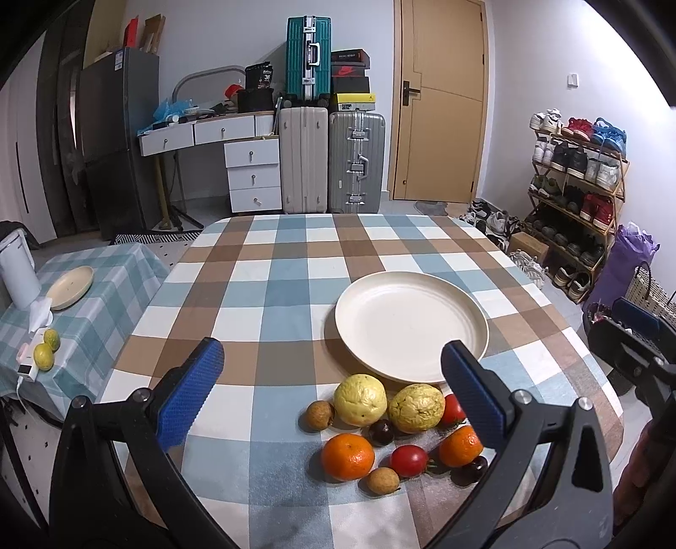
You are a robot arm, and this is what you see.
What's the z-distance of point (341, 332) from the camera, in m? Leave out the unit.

0.286

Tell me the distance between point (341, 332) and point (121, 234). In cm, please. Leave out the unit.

215.8

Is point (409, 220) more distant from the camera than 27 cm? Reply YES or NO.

YES

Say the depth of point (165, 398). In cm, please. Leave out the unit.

6.3

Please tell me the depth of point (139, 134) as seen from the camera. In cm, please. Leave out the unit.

124.0

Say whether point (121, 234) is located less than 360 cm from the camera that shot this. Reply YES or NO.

YES

